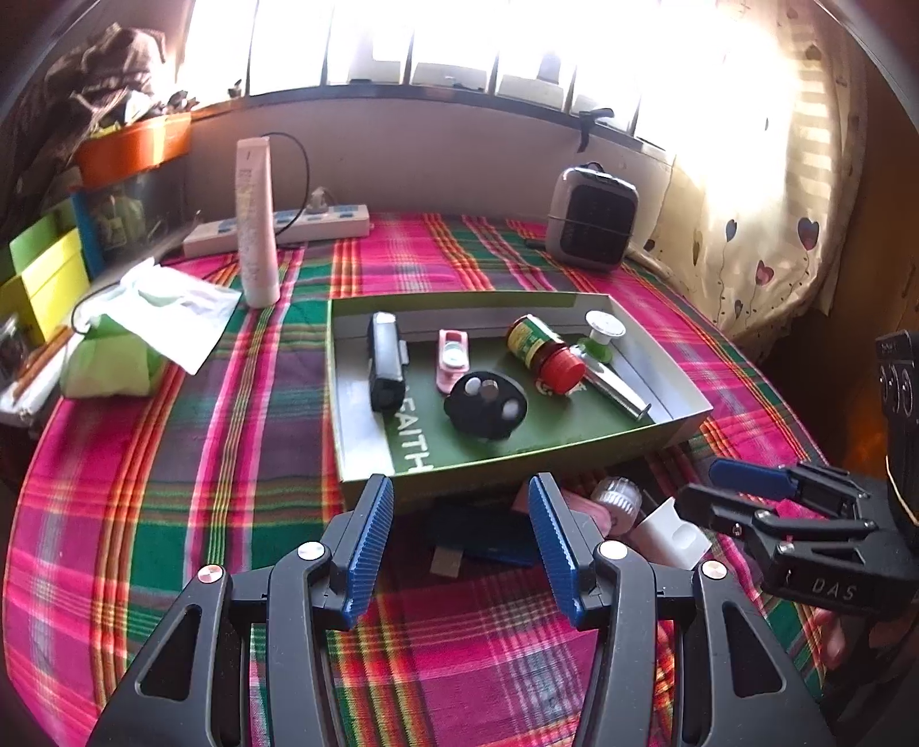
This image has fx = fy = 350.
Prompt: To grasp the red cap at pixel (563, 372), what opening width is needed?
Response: 2.8 cm

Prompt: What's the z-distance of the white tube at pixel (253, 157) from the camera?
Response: 18.6 cm

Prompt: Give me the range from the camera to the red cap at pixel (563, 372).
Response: 22.0 cm

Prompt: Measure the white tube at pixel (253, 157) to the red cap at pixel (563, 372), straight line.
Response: 27.3 cm

